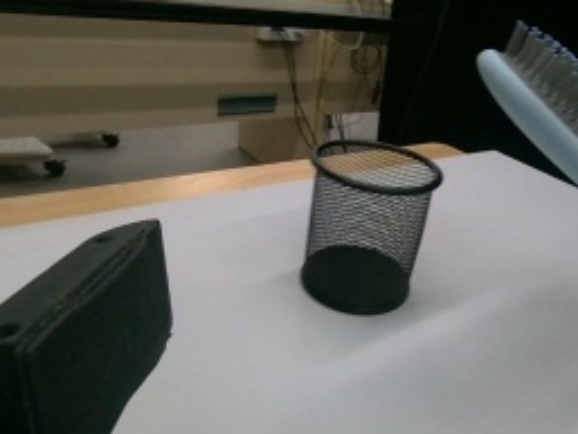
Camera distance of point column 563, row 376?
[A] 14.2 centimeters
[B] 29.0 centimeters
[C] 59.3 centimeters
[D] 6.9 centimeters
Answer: B
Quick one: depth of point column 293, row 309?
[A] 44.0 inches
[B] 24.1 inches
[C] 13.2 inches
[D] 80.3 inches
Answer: C
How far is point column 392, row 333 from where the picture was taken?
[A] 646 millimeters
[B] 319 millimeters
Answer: B
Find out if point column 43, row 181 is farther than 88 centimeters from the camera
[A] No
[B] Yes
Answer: B
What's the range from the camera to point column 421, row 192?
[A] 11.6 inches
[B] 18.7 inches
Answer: A
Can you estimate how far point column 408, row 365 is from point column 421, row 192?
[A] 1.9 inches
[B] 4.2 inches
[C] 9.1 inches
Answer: B
